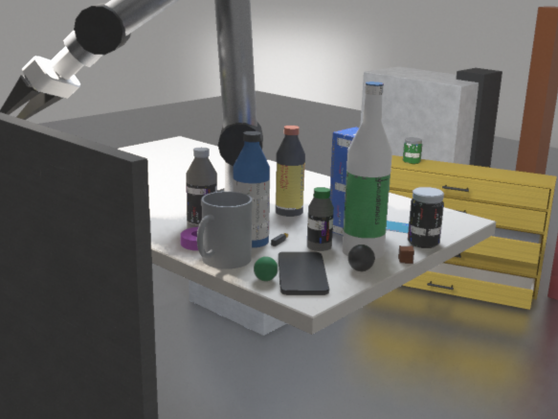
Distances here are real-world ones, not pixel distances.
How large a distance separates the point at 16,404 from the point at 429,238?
28.81 inches

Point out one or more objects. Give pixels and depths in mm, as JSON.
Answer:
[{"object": "phone", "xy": [302, 273], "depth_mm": 1163}, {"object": "jar", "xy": [426, 218], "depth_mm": 1275}, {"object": "bottle", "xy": [320, 221], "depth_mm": 1259}]

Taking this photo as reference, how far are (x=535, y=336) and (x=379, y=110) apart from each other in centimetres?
180.0

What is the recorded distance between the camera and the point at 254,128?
1384 mm

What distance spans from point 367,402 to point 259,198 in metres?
1.205

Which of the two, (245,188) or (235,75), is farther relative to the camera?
(235,75)

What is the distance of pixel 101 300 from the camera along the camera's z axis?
2.686ft

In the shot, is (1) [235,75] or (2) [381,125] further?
(1) [235,75]

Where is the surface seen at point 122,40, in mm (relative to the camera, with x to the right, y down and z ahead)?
(-285, -309, 1326)

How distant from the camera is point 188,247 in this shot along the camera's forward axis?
4.166ft

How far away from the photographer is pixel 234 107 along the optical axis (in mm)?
1376

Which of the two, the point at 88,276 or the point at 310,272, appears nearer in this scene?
the point at 88,276

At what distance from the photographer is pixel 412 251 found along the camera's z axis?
1225mm

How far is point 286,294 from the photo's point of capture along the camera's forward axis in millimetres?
1105

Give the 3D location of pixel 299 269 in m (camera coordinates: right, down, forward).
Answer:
(0.033, 0.099, 1.177)

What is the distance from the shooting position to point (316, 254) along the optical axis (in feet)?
4.071

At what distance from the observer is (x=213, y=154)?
188.9 centimetres

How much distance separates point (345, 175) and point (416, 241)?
0.177m
